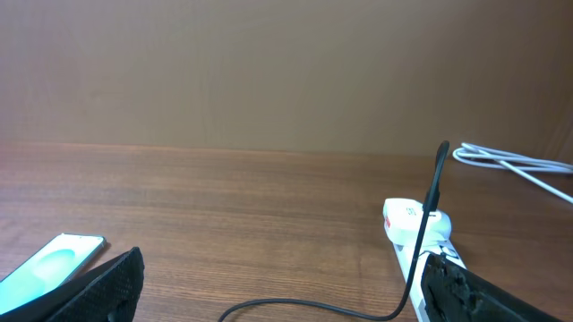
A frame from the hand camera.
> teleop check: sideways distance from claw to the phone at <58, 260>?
26.1 centimetres to the left, approximately.
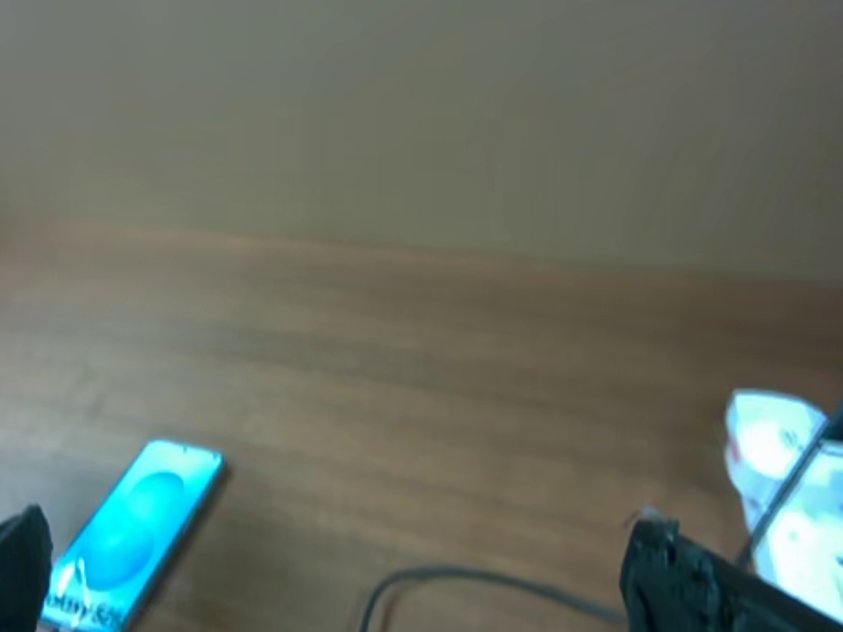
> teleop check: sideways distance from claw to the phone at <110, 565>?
14.5 centimetres to the left, approximately.
